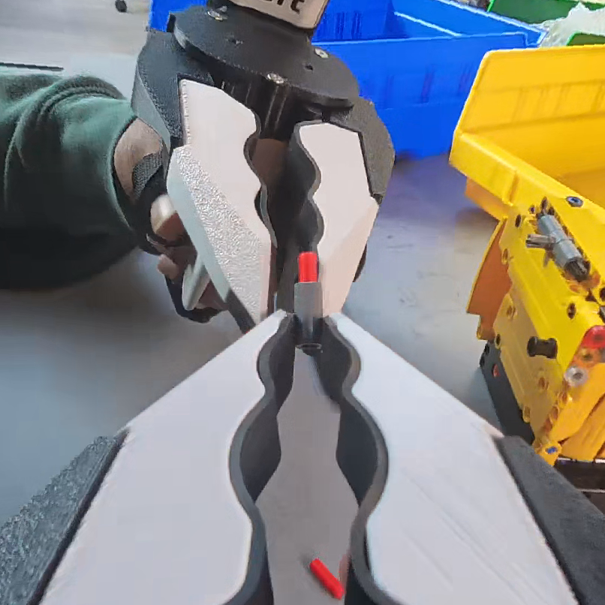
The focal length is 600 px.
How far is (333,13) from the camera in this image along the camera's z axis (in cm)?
67.1

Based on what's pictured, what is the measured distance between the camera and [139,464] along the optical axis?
0.288ft

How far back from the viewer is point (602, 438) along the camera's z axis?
0.220m

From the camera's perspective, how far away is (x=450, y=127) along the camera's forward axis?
57.1 centimetres
